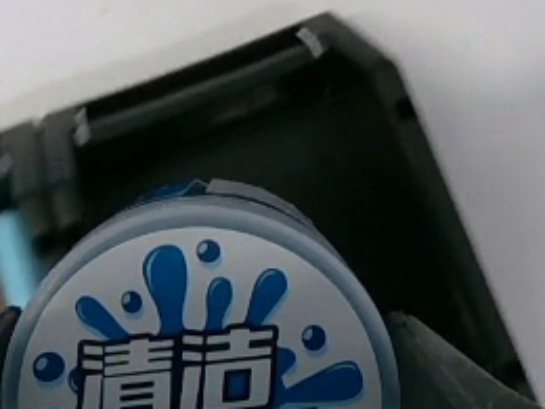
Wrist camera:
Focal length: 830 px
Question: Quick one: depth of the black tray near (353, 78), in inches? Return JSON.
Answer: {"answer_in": 11.6}

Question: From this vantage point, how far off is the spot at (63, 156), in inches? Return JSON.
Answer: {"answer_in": 10.8}

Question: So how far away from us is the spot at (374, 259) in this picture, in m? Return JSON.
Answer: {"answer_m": 0.335}

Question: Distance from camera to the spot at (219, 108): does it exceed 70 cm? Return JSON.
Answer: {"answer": false}

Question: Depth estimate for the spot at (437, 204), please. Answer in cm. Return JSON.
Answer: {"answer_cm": 26.4}

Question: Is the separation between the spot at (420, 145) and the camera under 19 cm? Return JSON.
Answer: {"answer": false}

